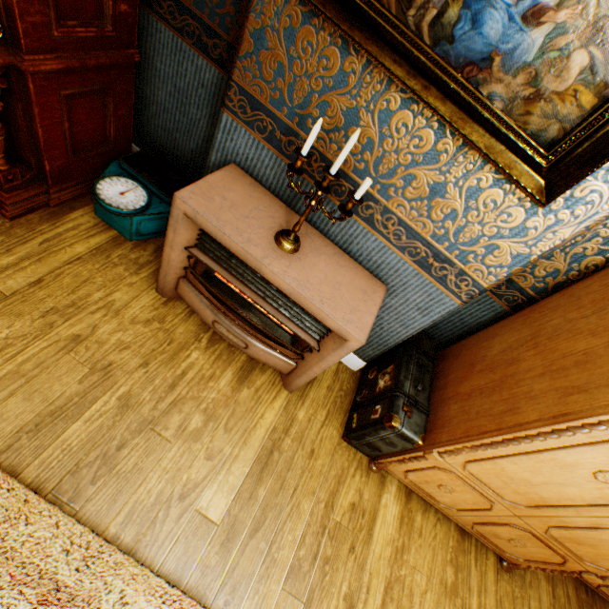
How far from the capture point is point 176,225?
1.61m

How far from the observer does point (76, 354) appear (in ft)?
5.68

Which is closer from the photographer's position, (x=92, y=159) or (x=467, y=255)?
(x=467, y=255)

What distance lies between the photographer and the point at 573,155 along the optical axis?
1170 mm

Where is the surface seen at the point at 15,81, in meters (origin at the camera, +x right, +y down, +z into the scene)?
(-1.46, -1.13, 1.54)

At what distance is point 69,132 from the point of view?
1871mm

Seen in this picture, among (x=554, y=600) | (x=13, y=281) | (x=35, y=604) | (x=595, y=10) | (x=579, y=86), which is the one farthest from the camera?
(x=554, y=600)

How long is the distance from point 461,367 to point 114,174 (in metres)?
2.76

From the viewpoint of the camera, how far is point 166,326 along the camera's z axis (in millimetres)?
2049

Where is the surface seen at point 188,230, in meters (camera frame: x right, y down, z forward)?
(-0.63, -0.40, 1.66)

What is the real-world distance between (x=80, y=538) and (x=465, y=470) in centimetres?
197

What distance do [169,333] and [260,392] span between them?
0.73 m

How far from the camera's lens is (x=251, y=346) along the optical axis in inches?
80.0

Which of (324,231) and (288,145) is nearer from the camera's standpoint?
(288,145)

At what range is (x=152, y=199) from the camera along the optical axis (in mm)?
2201

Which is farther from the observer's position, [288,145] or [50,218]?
[50,218]

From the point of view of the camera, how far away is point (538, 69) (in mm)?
1078

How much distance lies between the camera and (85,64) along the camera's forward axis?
1658 mm

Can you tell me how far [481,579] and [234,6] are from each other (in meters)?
3.96

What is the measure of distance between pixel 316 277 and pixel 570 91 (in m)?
1.21

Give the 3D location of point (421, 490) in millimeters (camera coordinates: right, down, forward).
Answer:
(817, 1304, 2135)

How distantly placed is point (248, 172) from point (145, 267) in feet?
3.38

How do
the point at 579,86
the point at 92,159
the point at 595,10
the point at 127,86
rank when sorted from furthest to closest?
the point at 92,159
the point at 127,86
the point at 579,86
the point at 595,10
